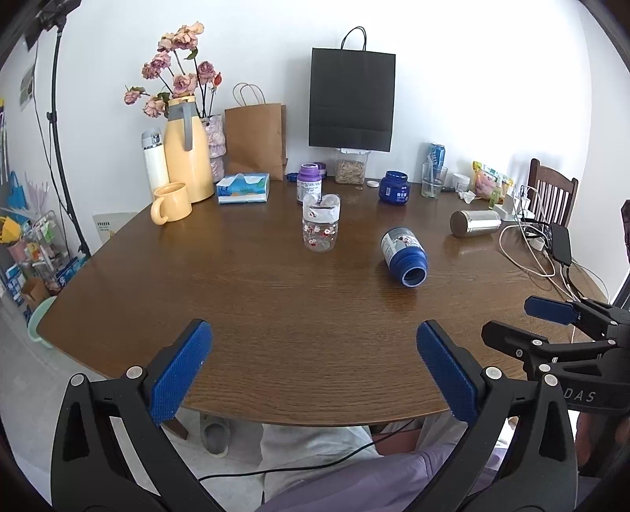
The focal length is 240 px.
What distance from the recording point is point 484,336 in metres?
0.128

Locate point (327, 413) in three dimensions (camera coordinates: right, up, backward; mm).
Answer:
(14, -162, -201)

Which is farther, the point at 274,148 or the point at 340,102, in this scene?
the point at 274,148

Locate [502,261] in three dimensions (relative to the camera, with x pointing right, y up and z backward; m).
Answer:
(0.425, -0.026, -0.422)

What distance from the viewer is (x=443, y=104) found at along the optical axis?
67.3cm

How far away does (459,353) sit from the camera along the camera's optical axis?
2.93 inches

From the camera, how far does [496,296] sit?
1.097 ft

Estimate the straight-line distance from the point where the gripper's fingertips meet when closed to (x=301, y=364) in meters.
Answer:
0.153

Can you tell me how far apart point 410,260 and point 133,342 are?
411 millimetres

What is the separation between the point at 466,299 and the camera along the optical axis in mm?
334

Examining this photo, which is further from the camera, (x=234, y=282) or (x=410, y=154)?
(x=410, y=154)

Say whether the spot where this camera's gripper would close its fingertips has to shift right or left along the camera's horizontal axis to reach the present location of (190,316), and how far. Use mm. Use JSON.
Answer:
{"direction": "left", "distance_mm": 170}

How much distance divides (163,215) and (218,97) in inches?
19.14

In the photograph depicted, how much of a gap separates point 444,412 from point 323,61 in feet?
2.685

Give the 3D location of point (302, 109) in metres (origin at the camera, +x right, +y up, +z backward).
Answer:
(-0.034, 0.476, -0.725)

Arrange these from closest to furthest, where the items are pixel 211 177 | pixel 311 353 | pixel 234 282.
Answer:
pixel 311 353 < pixel 234 282 < pixel 211 177

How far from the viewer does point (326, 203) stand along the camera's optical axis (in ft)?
1.319

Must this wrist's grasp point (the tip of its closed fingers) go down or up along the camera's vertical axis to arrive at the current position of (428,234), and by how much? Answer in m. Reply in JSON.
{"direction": "up", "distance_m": 0.071}

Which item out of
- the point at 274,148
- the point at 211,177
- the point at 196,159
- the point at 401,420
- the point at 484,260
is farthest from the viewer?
the point at 274,148

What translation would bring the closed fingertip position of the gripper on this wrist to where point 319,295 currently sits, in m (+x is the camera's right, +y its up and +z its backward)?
(0.010, -0.030, -0.215)

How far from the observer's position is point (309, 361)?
0.835ft

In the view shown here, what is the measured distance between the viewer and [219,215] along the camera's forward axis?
561mm

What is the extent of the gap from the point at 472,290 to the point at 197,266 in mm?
482

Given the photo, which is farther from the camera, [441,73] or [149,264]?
[441,73]

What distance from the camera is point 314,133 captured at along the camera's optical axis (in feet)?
2.198

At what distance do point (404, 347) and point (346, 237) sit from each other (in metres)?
0.266

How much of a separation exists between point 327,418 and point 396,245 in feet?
0.871
